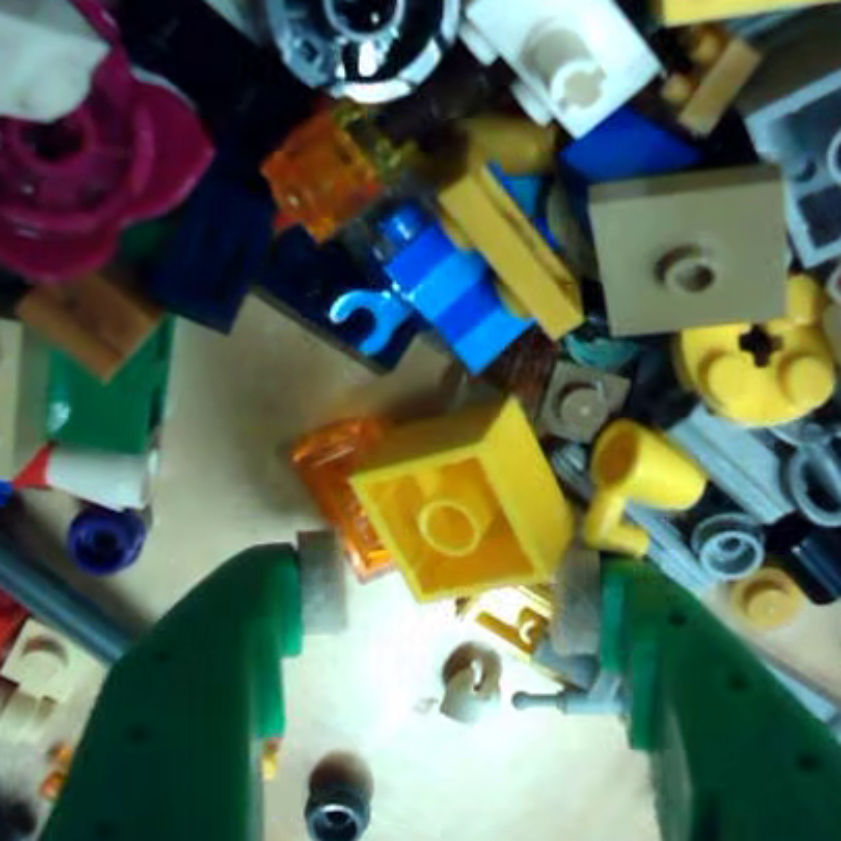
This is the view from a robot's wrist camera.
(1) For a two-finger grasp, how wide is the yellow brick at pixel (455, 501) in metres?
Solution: 0.021
